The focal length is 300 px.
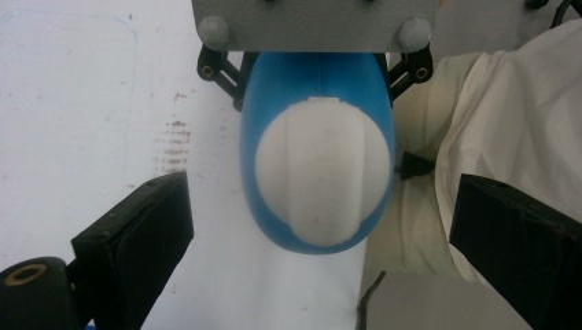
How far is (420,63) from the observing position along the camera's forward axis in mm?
152

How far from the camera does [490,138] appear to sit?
40.3 cm

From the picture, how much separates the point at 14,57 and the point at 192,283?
34.9 cm

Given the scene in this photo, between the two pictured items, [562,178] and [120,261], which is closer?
[120,261]

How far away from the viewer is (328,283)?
35.2 centimetres

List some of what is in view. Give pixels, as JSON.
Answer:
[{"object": "cap", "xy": [323, 179]}, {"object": "bottle", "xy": [249, 186]}]

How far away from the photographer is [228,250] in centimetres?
35.6

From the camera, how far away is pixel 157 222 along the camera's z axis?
76mm

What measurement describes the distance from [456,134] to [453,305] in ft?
2.589

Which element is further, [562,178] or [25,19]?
[25,19]

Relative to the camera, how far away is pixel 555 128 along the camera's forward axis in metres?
0.336

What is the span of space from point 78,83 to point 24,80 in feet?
0.223

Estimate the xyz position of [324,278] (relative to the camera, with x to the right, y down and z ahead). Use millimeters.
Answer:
(40, 133, 352)

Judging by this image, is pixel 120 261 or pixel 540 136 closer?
pixel 120 261

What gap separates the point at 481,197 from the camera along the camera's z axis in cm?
8.4

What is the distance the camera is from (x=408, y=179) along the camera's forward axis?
20.85 inches

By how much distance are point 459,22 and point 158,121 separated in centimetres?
108.3

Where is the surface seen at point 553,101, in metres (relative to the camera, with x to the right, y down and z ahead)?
(0.307, -0.075, 0.345)
